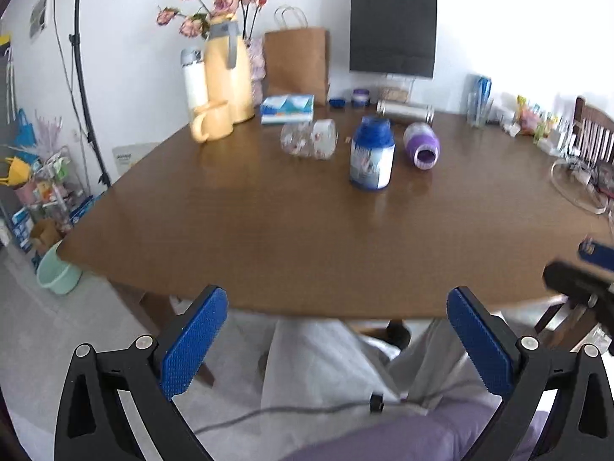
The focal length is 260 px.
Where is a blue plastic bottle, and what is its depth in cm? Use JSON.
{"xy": [372, 153], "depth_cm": 35.4}
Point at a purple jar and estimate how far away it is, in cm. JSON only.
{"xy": [421, 144], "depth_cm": 42.2}
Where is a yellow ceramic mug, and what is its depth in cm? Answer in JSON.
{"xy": [212, 122], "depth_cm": 53.4}
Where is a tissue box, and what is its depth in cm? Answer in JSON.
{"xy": [280, 109], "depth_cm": 60.0}
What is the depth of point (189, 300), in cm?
23.1
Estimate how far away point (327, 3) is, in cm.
64.7
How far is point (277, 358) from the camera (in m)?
0.346
